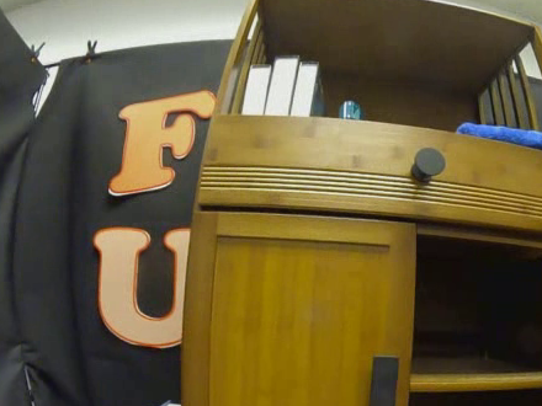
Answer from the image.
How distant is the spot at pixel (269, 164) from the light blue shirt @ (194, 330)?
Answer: No light blue shirt in view, so I can't say.
What is the direct line distance between the spot at pixel (126, 388) and the spot at pixel (102, 350)?
Answer: 13.2 cm
Locate a wooden shoe cabinet and estimate the distance from the camera (centimeters).
Answer: (400, 174), 50.1 cm
